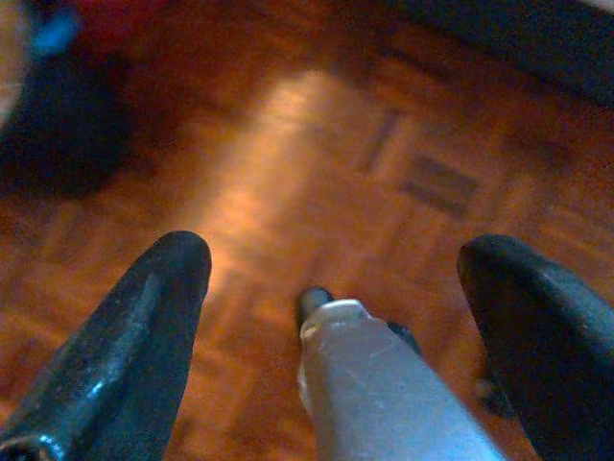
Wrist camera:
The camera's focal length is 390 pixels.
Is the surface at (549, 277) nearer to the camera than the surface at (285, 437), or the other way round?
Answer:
Measured from the camera, the closer of the surface at (285, 437) and the surface at (549, 277) is the surface at (549, 277).
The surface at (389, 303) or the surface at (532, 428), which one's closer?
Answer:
Depth-wise, of the surface at (532, 428) and the surface at (389, 303), the nearer is the surface at (532, 428).
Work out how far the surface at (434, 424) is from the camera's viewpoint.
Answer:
The surface at (434, 424) sits 138 millimetres from the camera.
